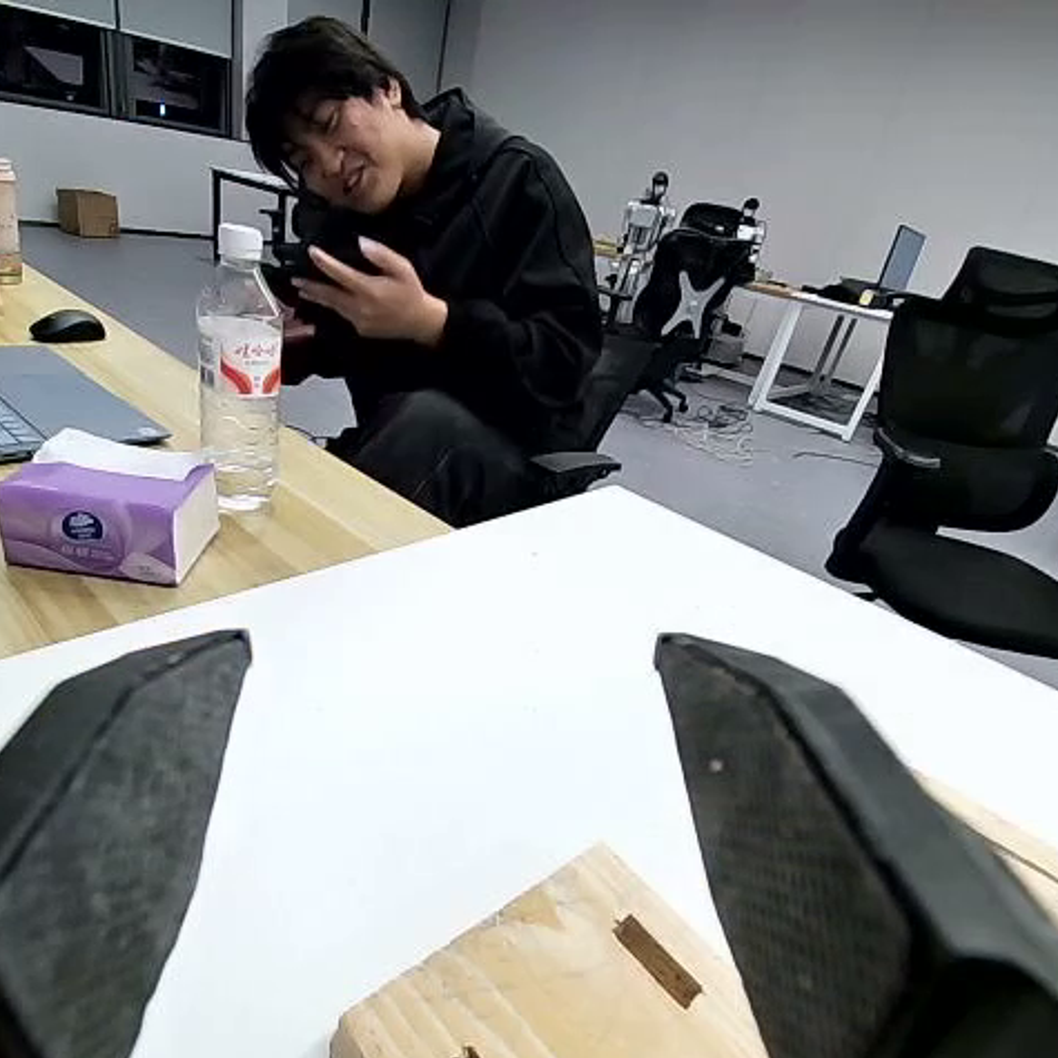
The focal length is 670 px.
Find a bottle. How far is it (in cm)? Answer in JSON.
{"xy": [239, 312], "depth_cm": 52.1}
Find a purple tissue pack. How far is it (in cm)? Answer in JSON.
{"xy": [70, 517], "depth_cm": 45.3}
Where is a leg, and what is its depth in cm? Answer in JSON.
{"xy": [426, 446], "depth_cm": 87.9}
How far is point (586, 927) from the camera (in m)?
0.278
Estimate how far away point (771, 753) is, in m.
0.068
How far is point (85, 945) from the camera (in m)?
0.060
